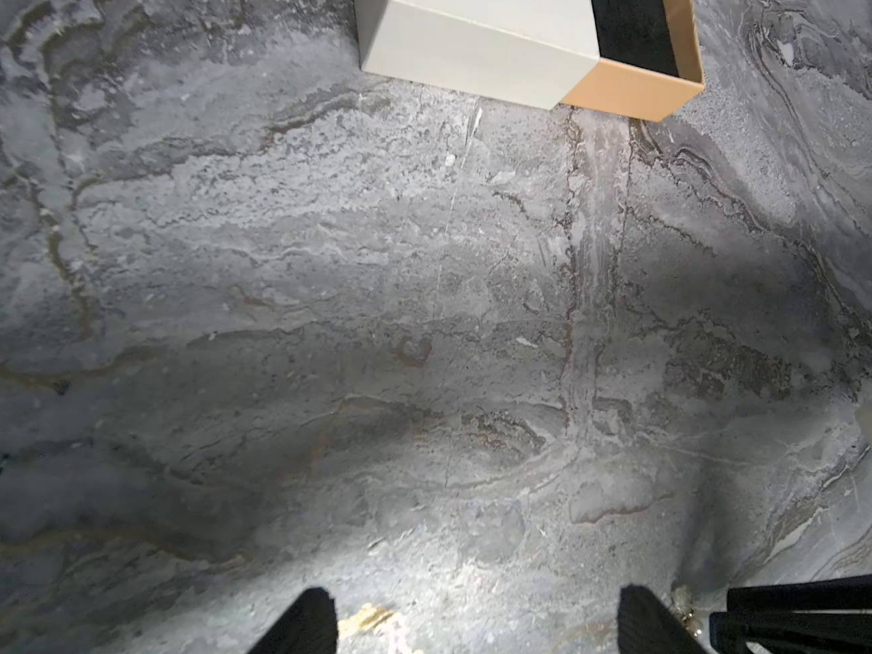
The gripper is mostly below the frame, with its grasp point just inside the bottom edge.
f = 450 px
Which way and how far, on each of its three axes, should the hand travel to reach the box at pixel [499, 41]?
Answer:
0.8 centimetres right, 11.3 centimetres up and 13.7 centimetres forward
